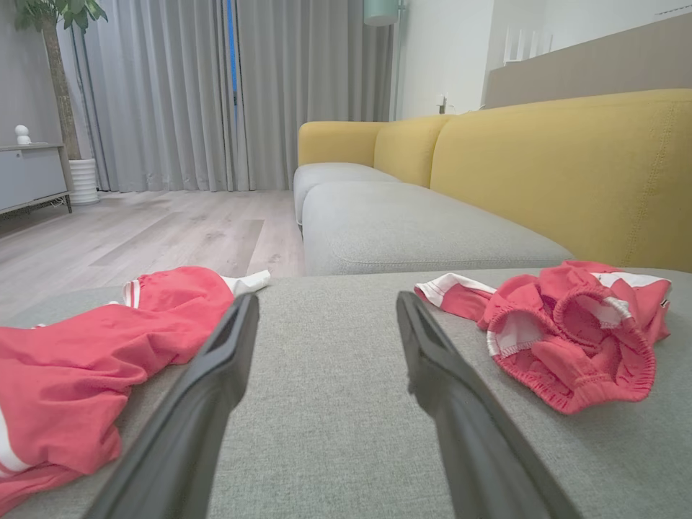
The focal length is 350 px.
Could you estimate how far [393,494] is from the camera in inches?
7.62

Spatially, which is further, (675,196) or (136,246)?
(136,246)

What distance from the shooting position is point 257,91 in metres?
3.458

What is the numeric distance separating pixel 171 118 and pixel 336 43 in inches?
69.47

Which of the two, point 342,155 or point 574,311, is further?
point 342,155

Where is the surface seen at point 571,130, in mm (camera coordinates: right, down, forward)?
(545, -311, 882)

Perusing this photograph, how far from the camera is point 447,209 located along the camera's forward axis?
102.8 centimetres

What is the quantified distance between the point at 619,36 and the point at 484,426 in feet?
4.891

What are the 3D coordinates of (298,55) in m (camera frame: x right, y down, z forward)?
(-0.455, -1.963, 3.417)

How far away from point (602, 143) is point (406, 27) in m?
2.870

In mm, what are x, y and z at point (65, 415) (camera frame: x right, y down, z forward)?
(-160, 89, 185)

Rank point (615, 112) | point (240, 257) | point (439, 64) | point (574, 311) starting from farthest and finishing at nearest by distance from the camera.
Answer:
point (439, 64), point (240, 257), point (615, 112), point (574, 311)

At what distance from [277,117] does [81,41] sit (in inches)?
74.40

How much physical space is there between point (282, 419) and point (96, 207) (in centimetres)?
318.7

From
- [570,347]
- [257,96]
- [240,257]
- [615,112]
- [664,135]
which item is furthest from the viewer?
[257,96]

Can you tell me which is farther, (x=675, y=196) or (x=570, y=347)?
(x=675, y=196)

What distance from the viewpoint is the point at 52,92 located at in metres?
2.798

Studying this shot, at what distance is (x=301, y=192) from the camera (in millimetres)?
1859

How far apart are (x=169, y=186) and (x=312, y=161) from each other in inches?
67.31

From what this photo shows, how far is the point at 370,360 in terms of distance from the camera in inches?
11.79

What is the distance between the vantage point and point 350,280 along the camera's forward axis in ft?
1.597

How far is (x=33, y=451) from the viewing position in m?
0.174

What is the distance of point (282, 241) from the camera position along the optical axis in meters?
1.986
